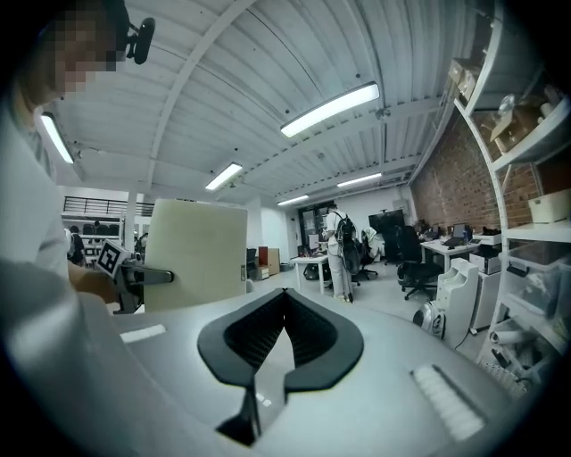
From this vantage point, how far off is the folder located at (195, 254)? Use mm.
Maybe 264 mm.
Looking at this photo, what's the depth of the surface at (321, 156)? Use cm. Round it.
The surface at (321, 156) sits about 284 cm away.
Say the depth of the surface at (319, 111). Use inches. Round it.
Roughly 49 in from the viewpoint.
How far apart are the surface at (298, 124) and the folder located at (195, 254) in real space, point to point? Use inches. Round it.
Estimated: 69 in.
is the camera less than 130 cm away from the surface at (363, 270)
No.
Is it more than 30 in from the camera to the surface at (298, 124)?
Yes.
